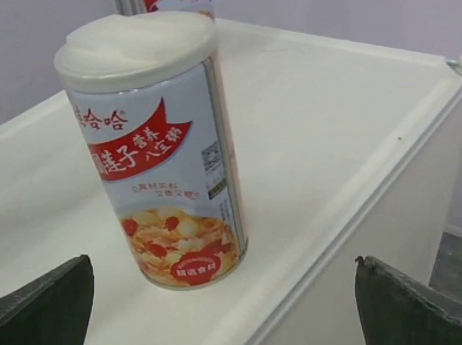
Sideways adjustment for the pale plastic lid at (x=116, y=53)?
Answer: Left: 4.0cm.
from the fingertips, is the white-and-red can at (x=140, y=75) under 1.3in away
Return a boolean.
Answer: False
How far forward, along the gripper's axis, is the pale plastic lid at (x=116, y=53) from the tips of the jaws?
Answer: Approx. 7.5cm.
